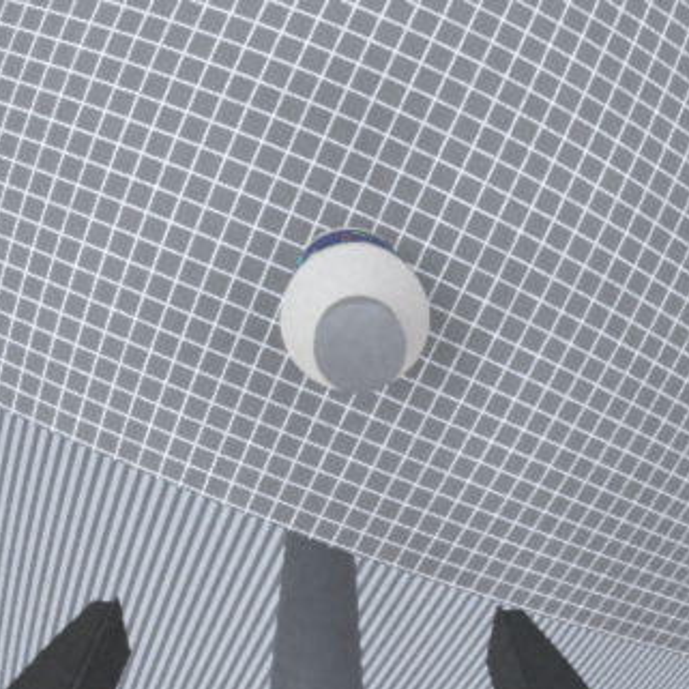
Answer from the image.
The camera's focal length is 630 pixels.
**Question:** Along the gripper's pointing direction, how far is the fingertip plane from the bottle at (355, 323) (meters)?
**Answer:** 0.097 m.

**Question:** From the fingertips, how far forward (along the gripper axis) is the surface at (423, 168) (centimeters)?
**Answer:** 22.5 cm.

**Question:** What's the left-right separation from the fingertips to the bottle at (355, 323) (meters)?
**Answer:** 0.012 m right.

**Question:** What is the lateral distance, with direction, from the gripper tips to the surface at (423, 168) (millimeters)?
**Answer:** 49 mm right.

